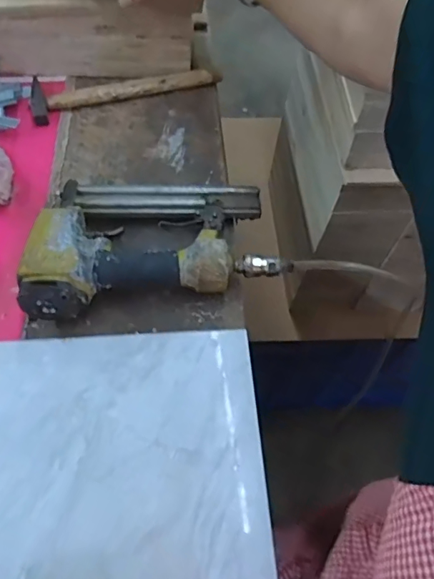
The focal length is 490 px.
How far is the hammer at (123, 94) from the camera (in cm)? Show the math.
Edges: (31, 88), (218, 80)
True size across the view ≈ 24.4 cm
Apparent size = √((218 − 31)² + (88 − 80)²) = 187 px
Distance = focal length × true size / apparent size = 490 × 24.4 / 187 = 63.9 cm
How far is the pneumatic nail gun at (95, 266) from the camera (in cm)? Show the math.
Edges: (23, 311), (289, 264)
True size across the view ≈ 27.3 cm
Apparent size = √((289 − 23)² + (311 − 264)²) = 270 px
Distance = focal length × true size / apparent size = 490 × 27.3 / 270 = 49.5 cm
